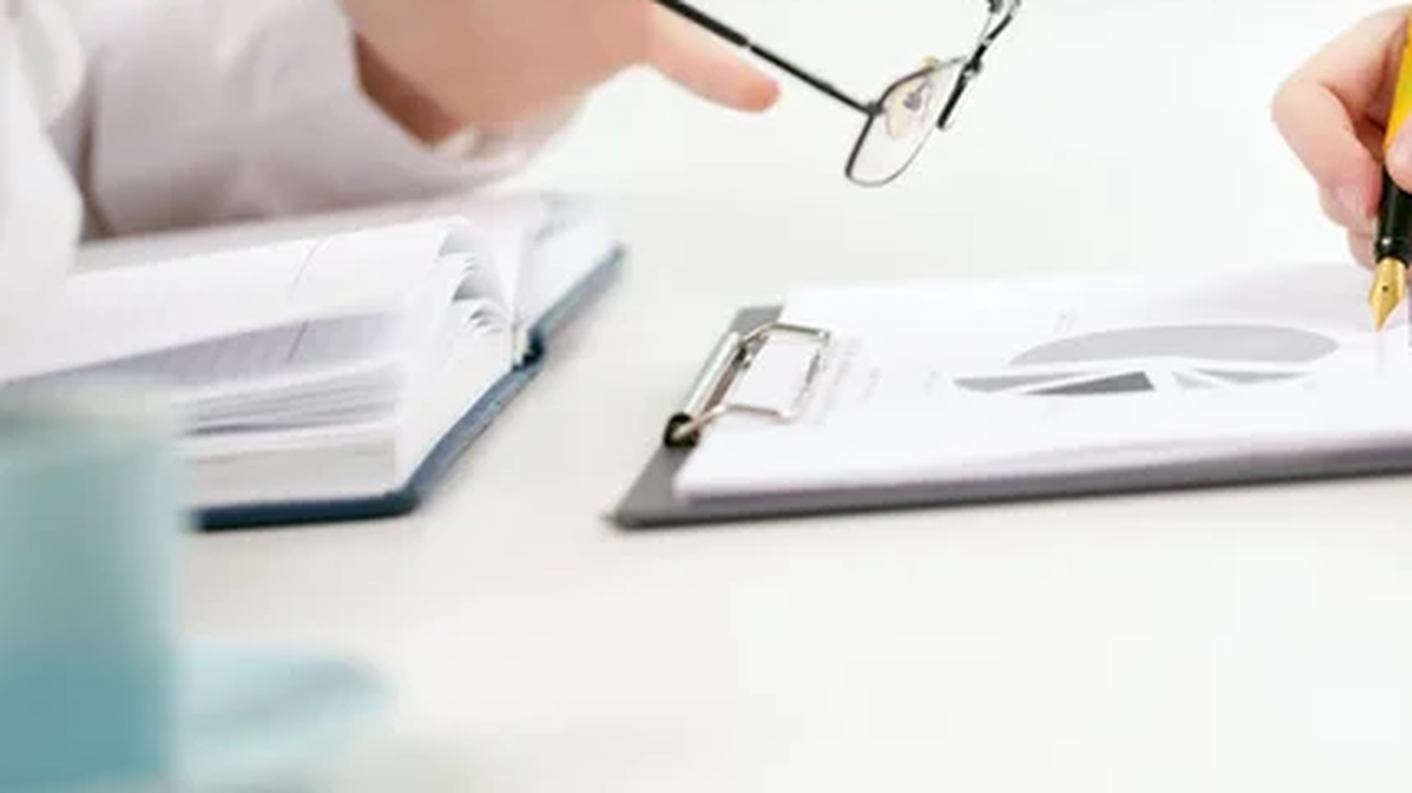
<question>For this image, determine the depth of the eyeglasses seen at 887,113. [cm]</question>
<answer>84.4 cm</answer>
<question>What is the Euclidean distance between the eyeglasses seen at 887,113 and the blue notebook cover seen at 449,442 (cm)?</question>
<answer>12.8 cm</answer>
